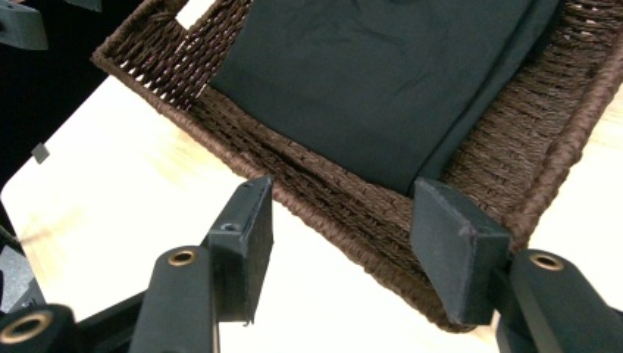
How far from the camera would you say point <348, 196> is? [metres]
Answer:
Around 0.276 metres.
Tell me the distance between the camera and point <406, 116>. [metres]
Answer:
Around 0.234 metres.
Depth check: which is nearer the camera, point <560, 127> or point <241, 34>?
Answer:
Point <560, 127>.
